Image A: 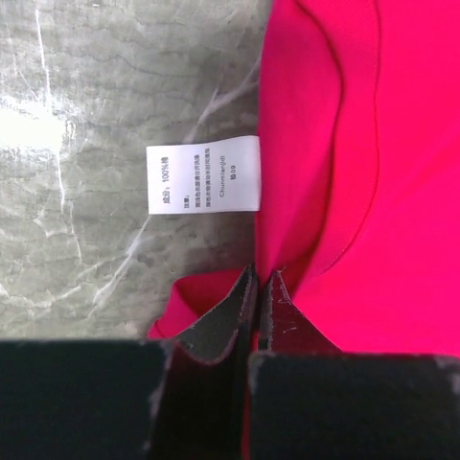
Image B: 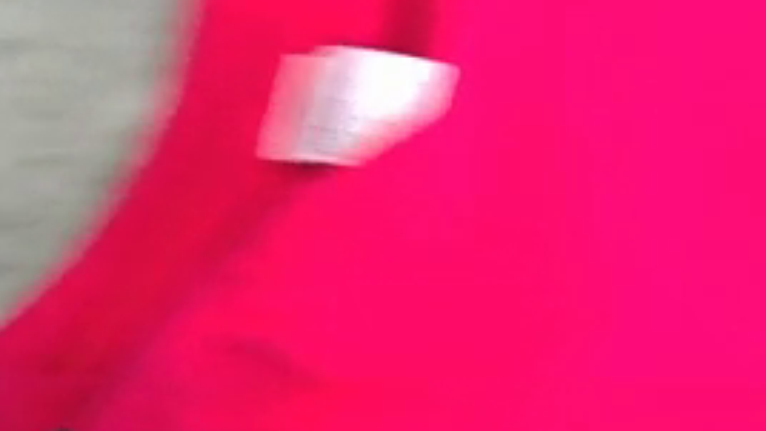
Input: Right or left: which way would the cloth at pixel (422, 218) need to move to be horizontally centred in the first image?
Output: Left.
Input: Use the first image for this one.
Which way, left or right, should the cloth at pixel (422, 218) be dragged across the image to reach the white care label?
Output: Left.
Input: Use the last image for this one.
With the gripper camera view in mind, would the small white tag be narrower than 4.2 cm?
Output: Yes.
